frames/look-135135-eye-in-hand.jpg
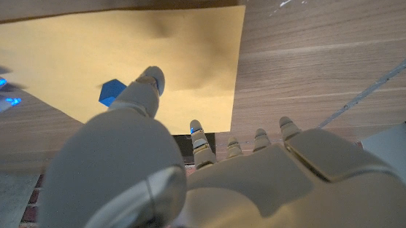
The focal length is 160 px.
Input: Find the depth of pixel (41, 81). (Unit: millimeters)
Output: 229 mm
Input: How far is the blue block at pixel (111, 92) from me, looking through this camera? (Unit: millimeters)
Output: 226 mm
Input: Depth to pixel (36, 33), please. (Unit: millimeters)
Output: 168 mm
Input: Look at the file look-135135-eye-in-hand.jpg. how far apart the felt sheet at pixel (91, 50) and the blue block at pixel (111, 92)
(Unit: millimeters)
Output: 54 mm
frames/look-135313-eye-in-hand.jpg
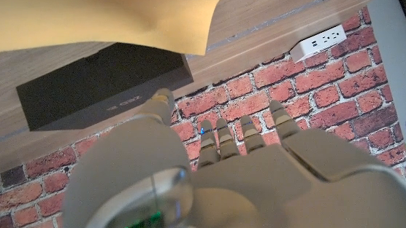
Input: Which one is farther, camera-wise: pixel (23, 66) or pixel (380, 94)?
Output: Pixel (380, 94)
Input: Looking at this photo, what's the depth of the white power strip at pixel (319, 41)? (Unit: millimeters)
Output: 483 mm
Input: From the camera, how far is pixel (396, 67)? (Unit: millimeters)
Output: 1129 mm
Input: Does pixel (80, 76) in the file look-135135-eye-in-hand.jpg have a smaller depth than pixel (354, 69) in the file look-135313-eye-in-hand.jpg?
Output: Yes
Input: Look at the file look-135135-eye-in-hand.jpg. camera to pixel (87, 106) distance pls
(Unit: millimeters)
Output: 285 mm
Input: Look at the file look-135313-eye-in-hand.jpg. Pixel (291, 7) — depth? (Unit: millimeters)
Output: 284 mm
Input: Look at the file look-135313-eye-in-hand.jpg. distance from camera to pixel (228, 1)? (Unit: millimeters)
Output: 211 mm
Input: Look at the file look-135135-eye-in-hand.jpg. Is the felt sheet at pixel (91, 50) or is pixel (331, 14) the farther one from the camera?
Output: The felt sheet at pixel (91, 50)
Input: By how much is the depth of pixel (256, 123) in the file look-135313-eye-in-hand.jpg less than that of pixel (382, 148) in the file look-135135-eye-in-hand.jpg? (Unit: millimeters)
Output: 682 mm
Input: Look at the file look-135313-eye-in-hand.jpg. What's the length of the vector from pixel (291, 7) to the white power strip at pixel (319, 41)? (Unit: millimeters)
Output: 283 mm
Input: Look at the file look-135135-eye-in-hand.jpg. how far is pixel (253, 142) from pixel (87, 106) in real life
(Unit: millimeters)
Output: 424 mm
